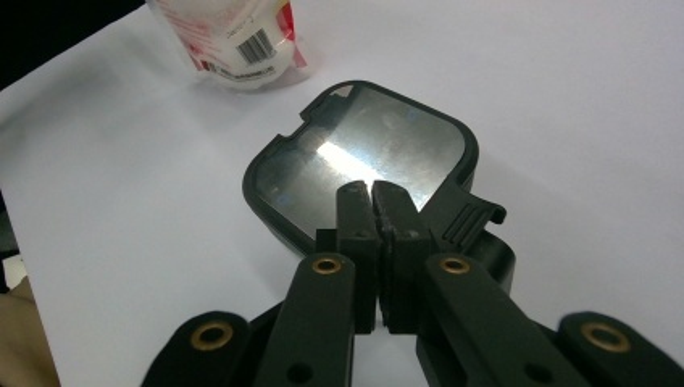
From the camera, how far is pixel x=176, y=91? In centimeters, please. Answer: Roughly 33.5 centimeters.
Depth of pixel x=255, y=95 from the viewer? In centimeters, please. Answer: Roughly 30.5 centimeters.
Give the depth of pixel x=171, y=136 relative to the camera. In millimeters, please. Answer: Roughly 302 millimeters.
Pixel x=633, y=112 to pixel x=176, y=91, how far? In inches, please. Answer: Roughly 14.2 inches.
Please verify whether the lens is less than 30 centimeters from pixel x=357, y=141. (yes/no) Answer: Yes.
